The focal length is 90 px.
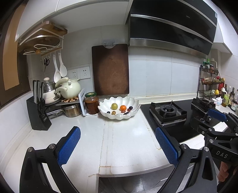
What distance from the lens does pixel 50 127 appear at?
1.606 feet

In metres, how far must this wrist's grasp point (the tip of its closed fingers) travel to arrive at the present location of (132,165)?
0.251

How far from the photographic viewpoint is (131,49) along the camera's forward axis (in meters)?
0.613

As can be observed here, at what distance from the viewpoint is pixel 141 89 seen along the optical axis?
29.39 inches

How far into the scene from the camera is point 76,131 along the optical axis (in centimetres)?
10.1

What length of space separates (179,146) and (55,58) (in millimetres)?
765

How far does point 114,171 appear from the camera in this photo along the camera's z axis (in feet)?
0.821

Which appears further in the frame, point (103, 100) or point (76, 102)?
point (103, 100)

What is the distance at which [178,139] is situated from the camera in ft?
1.109

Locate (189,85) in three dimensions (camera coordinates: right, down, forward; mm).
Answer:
(756, -162, 745)

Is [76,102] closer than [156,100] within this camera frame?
Yes

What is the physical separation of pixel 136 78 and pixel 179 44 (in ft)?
1.570

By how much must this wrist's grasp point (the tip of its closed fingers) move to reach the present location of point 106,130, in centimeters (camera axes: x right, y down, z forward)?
(-5.9, 12.5, 34.6)

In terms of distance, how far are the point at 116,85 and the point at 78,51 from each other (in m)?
0.411

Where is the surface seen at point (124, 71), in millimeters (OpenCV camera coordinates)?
(49, -219, 650)

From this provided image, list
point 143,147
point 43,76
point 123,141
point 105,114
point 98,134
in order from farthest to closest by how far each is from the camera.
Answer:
point 43,76, point 105,114, point 98,134, point 123,141, point 143,147

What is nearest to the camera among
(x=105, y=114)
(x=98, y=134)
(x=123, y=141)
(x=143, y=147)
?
(x=143, y=147)

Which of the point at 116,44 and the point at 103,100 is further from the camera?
the point at 103,100

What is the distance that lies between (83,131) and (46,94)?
389 millimetres

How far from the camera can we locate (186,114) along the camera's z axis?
0.445 metres

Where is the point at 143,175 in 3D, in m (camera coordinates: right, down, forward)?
(0.098, 0.292, 0.257)

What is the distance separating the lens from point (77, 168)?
0.825ft

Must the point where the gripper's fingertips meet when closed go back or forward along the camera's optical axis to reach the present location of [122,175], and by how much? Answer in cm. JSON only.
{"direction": "forward", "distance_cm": 11.5}

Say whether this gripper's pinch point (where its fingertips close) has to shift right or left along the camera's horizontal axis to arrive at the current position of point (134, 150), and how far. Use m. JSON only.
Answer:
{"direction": "right", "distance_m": 0.068}

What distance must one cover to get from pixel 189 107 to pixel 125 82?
57.9cm

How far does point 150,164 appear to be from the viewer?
0.262 metres

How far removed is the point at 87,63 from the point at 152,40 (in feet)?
1.674
